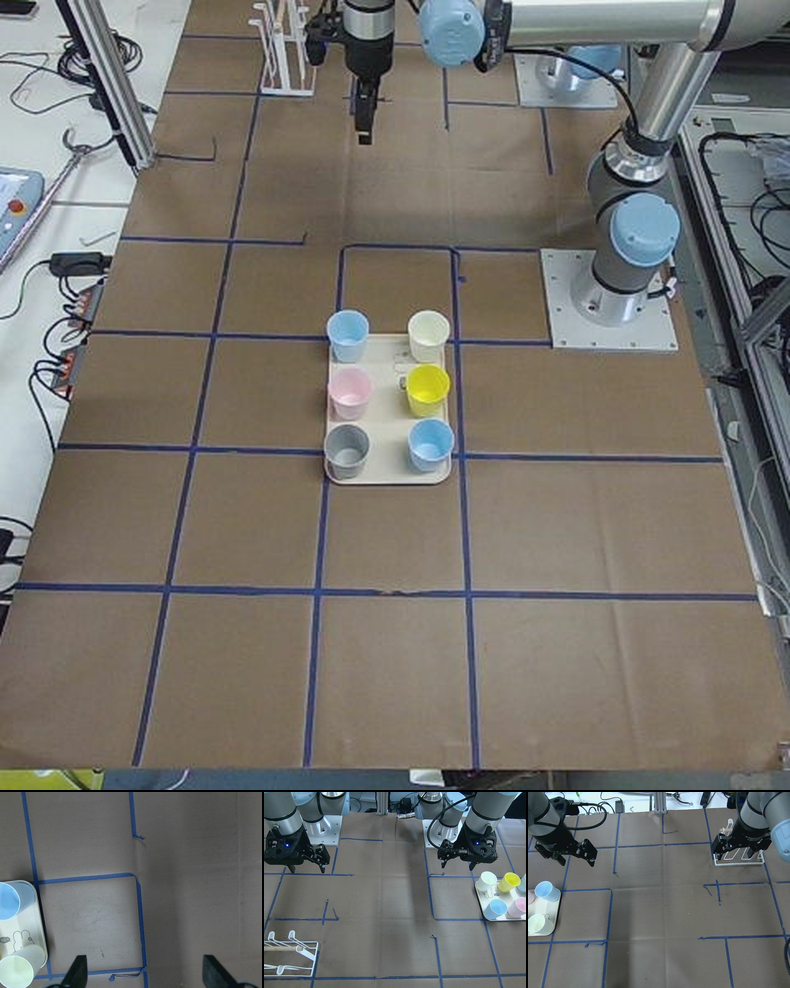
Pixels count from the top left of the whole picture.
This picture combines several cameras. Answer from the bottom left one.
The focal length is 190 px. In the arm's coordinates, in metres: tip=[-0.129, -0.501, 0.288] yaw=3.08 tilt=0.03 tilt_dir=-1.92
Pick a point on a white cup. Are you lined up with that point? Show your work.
White cup: pixel (20, 969)
Going straight down, the gripper lands at: (136, 904)
Error right in the picture ≈ -0.280 m
Error up in the picture ≈ -0.145 m
Picture right, in the arm's axes = (cos(yaw), sin(yaw)) = (cos(3.08), sin(3.08)) = (-0.998, 0.062)
Picture up, in the arm's axes = (-sin(yaw), cos(yaw)) = (-0.062, -0.998)
Move = error right × picture right + error up × picture up = -0.280 × (-0.998, 0.062) + (-0.145) × (-0.062, -0.998) = (0.288, 0.127) m
Target = tip + move = (-0.129, -0.501) + (0.288, 0.127) = (0.159, -0.374) m
Distance to move = √(0.288² + 0.127²) = 0.315 m
Lined up (within 0.02 m)? 0.315 ≥ 0.02, so no
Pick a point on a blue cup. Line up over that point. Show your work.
Blue cup: pixel (8, 904)
Going straight down, the gripper lands at: (136, 904)
Error right in the picture ≈ -0.291 m
Error up in the picture ≈ 0.012 m
Picture right, in the arm's axes = (cos(yaw), sin(yaw)) = (cos(3.08), sin(3.08)) = (-0.998, 0.062)
Picture up, in the arm's axes = (-sin(yaw), cos(yaw)) = (-0.062, -0.998)
Move = error right × picture right + error up × picture up = -0.291 × (-0.998, 0.062) + 0.012 × (-0.062, -0.998) = (0.290, -0.030) m
Target = tip + move = (-0.129, -0.501) + (0.290, -0.030) = (0.161, -0.531) m
Distance to move = √(0.290² + (-0.030)²) = 0.292 m
Lined up before moving (within 0.02 m)? 0.292 ≥ 0.02, so no
